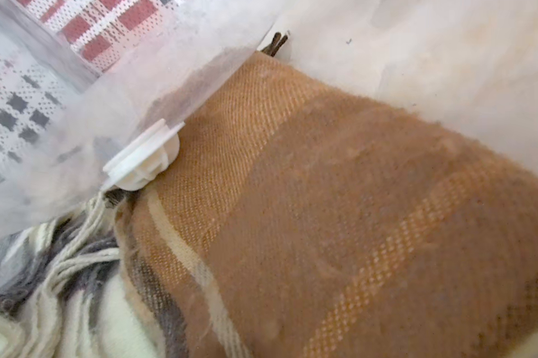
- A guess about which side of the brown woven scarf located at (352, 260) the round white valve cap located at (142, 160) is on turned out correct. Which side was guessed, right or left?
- Left
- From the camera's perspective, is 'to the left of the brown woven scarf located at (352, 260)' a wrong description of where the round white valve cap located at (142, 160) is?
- No
